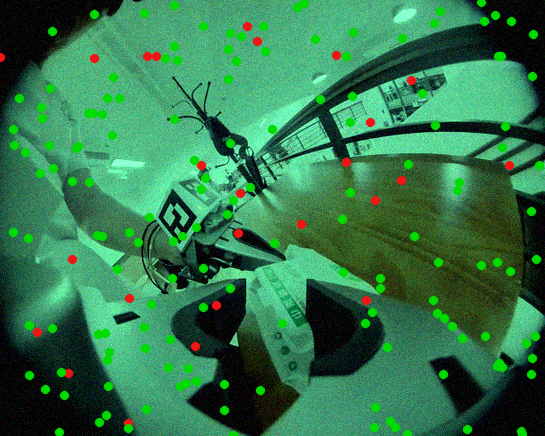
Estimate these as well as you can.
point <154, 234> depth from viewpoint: 0.157 meters.
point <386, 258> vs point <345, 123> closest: Point <386, 258>.
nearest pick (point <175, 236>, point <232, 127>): Point <175, 236>.
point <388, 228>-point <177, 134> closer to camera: Point <388, 228>.
